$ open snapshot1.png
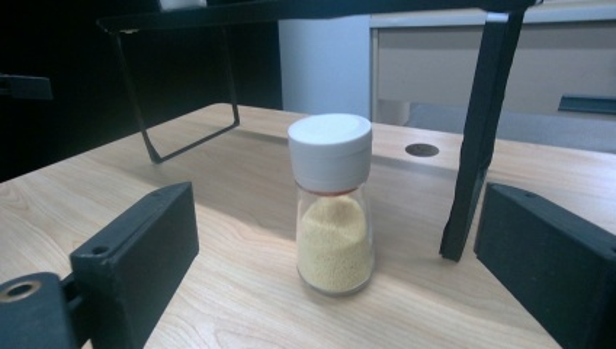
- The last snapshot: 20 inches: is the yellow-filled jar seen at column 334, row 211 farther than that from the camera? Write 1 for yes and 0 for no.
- 0
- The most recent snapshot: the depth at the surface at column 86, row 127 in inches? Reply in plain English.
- It's about 33.4 inches away.
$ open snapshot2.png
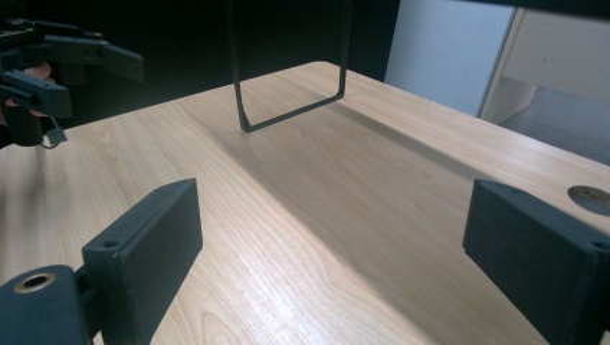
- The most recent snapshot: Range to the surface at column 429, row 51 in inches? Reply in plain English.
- Somewhere near 66.3 inches.
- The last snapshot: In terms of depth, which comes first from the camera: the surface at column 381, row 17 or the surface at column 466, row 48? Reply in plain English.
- I'd say the surface at column 381, row 17.
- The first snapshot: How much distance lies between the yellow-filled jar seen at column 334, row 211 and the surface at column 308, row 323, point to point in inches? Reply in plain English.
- About 4.0 inches.
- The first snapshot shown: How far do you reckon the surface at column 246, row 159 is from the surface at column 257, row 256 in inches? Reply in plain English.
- Straight line: 11.2 inches.
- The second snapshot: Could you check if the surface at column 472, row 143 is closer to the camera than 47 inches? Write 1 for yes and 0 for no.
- 1
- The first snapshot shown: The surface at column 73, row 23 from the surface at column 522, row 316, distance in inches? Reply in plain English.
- Estimated: 41.6 inches.
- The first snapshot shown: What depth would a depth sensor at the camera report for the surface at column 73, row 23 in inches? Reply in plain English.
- 31.1 inches, roughly.
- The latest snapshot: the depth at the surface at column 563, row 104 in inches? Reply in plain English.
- It's 76.2 inches away.
